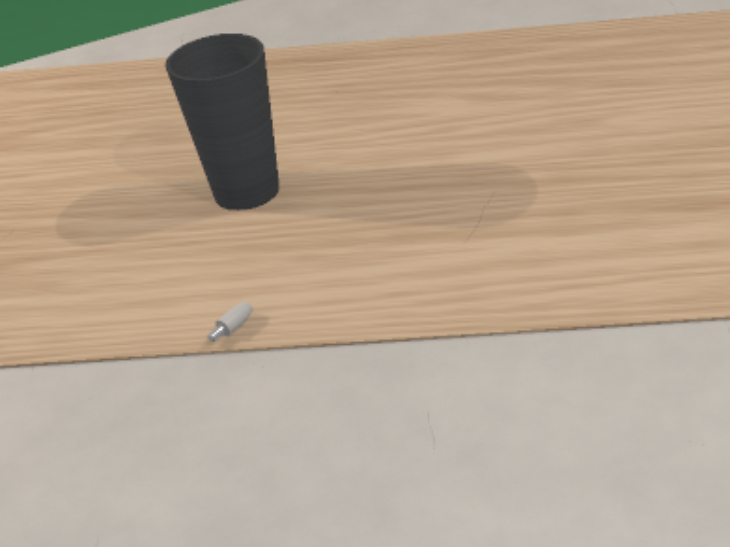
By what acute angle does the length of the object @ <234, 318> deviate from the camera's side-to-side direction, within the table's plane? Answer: Roughly 53 deg
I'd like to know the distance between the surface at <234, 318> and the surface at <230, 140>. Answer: Roughly 140 millimetres
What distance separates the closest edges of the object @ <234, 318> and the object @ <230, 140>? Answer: Roughly 118 millimetres
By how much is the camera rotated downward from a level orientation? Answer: Roughly 36 deg
